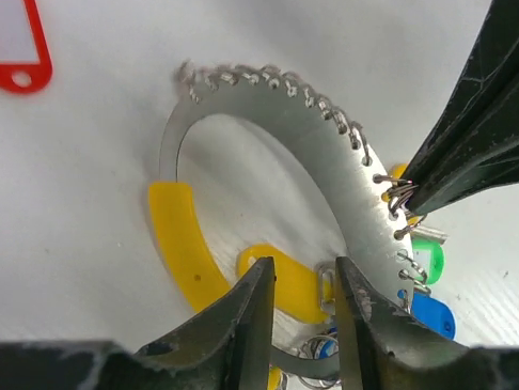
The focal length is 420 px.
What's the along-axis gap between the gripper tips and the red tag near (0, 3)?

Approx. 8.1 centimetres.

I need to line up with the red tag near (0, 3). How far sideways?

11.4 centimetres to the left.

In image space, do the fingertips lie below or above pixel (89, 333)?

Above.

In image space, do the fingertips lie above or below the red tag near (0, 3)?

Below.

